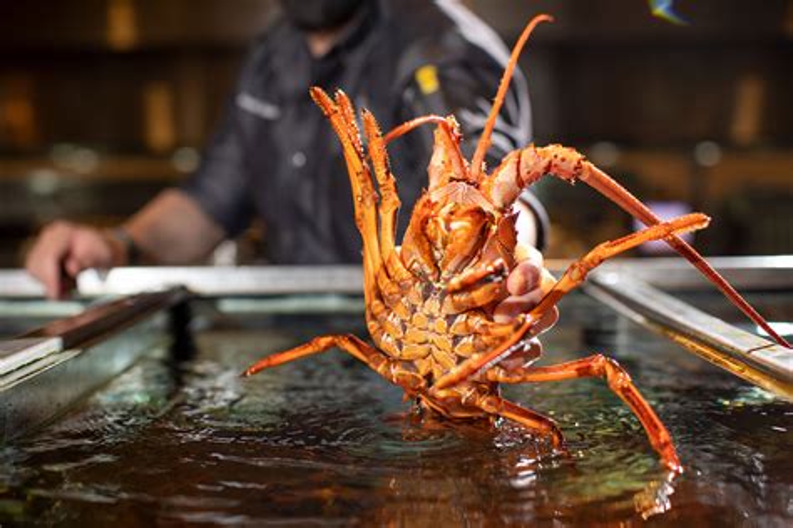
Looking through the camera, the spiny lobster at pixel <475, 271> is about 973 mm away.
